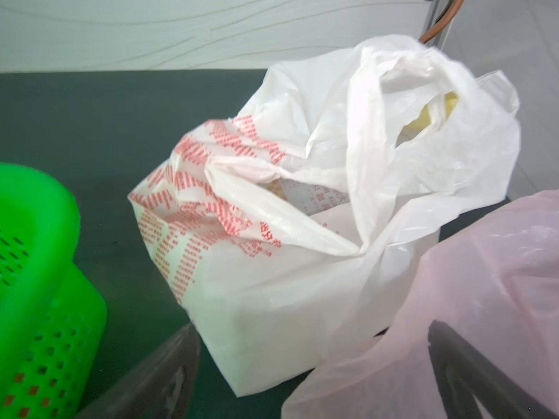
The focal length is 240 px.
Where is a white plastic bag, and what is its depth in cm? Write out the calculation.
Location: (289, 284)
Endpoints: (185, 309), (475, 81)
Size in the image = sqrt((475 - 185)^2 + (309 - 81)^2) = 369 px
True size ≈ 23.3 cm
Depth = focal length * true size / size in the image = 240 * 23.3 / 369 = 15.2 cm
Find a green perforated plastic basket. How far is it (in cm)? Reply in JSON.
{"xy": [37, 309], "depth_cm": 9.7}
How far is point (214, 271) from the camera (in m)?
0.144
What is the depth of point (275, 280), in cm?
14.4
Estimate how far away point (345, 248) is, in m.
0.151
